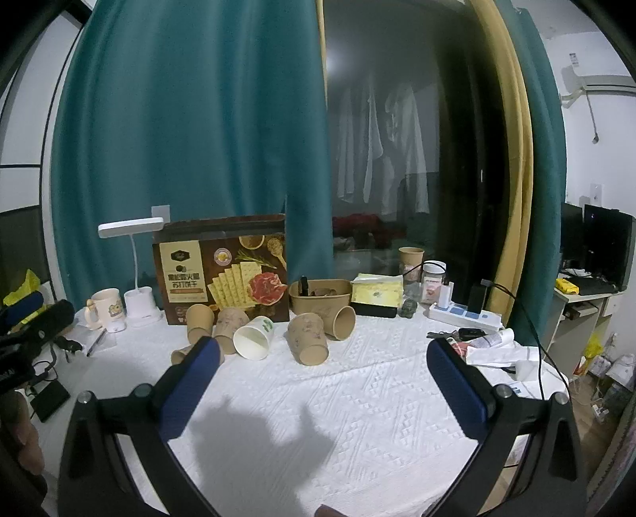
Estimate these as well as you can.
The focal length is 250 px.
Input: distance from the paper bowl located at [320, 298] to the brown cup located at [310, 344]?
[A] 28.6cm
[B] 19.8cm
Output: B
Input: How far would I have to move to get from the spot at [191, 318] to the tissue pack located at [376, 292] in a straight line?
[A] 43.3cm
[B] 91.9cm
Output: A
Input: Please tell me the depth of the jar located at [433, 278] as seen from the camera.
[A] 189.2cm
[B] 107.3cm
[C] 60.8cm
Output: C
Input: Distance, the power strip located at [465, 316] to the jar located at [433, 278]?
[A] 14.4cm
[B] 3.2cm
[C] 6.7cm
Output: A
Input: Please give distance of the spot at [349, 401] from the white cup located at [254, 338].
[A] 45.5cm
[B] 21.0cm
Output: B
Input: What's the camera's distance to the paper bowl located at [320, 298]?
[A] 28.0cm
[B] 59.6cm
Output: B
